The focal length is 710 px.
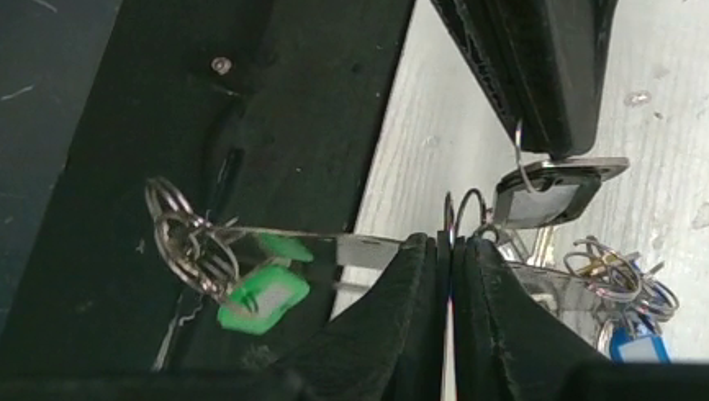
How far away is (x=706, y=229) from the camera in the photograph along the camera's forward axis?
285 millimetres

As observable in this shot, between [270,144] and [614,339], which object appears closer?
[614,339]

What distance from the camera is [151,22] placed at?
0.344m

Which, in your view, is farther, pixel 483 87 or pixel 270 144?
pixel 270 144

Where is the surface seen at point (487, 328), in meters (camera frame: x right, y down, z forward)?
(0.018, 0.017, 0.095)

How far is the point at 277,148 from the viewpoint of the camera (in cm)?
32.4

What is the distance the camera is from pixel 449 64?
0.319 m

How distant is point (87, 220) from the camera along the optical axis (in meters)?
0.330

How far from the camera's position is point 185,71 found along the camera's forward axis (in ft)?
1.104

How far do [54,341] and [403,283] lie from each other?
0.250 m

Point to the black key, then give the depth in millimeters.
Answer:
(552,198), 142 millimeters

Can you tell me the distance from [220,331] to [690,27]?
0.247m

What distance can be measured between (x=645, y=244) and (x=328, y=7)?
0.179 meters

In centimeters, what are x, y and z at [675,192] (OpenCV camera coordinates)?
(13.8, -0.3, 29.0)

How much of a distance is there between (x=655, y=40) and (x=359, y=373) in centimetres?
27.8

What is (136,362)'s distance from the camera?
31.4 centimetres

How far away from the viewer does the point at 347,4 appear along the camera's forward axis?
1.086 feet

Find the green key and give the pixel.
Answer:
(264, 295)

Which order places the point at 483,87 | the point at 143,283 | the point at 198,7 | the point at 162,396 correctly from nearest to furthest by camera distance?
the point at 162,396, the point at 483,87, the point at 143,283, the point at 198,7

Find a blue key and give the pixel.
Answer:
[636, 346]
